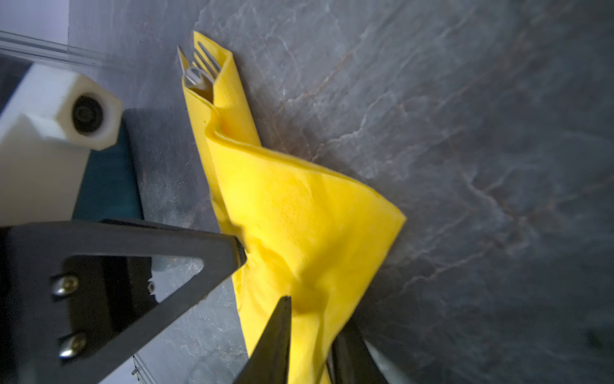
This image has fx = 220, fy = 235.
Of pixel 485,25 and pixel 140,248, pixel 140,248 is higher.
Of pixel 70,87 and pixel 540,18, pixel 70,87 is higher.
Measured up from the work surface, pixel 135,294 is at 53 mm.
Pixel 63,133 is 66 mm above the work surface.
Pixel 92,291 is 69 mm above the work surface.
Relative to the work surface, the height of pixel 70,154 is 64 mm.
